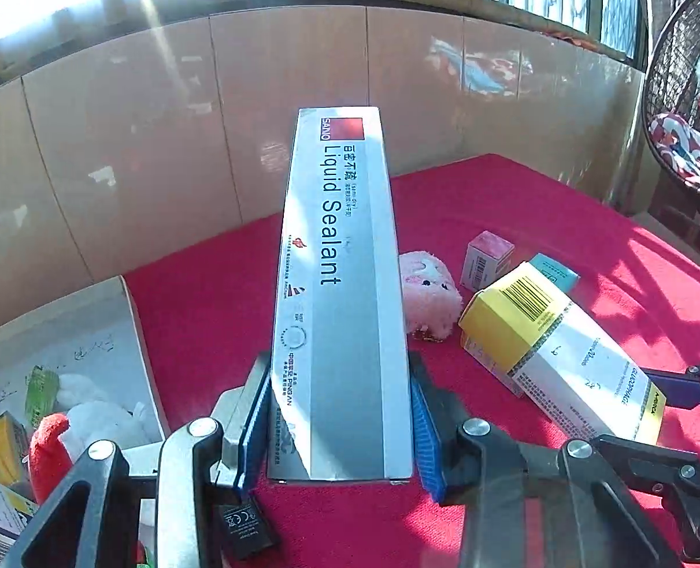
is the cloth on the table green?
no, the cloth is a bright pinkish red.
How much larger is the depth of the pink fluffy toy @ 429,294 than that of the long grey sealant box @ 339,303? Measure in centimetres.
About 14.8 cm.
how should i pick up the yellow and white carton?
grip its sides gently so it doesn't crush
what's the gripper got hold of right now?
a long silvery liquid sealant box
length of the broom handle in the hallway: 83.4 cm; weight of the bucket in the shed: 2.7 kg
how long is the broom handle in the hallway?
83.4 cm
